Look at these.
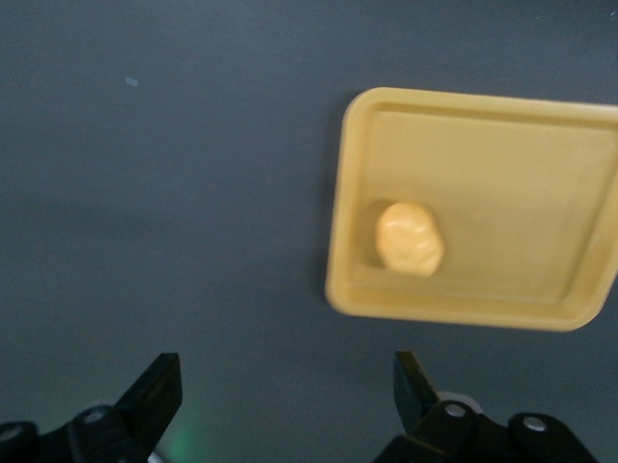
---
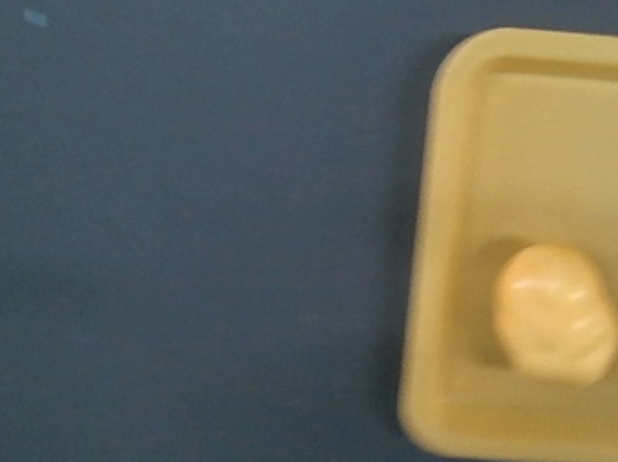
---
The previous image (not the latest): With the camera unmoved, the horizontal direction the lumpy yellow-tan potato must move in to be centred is left.
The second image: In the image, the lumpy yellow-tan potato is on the right.
